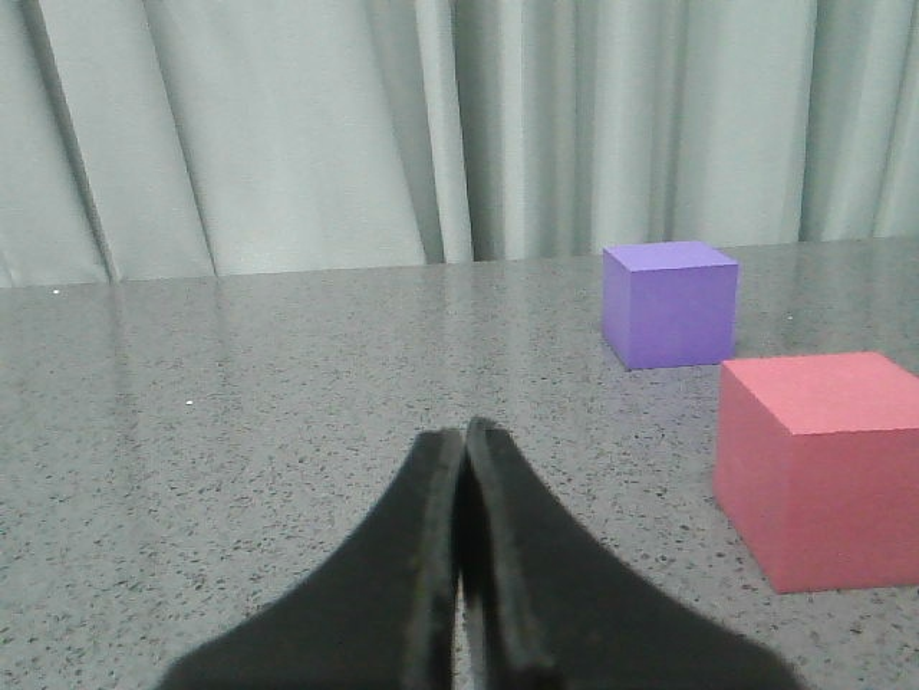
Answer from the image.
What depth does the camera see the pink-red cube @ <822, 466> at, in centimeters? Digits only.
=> 21.8
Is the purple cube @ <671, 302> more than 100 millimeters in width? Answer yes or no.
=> No.
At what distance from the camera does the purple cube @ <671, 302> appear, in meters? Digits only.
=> 0.395
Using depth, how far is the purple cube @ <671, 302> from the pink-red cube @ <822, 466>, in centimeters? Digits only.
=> 18.5
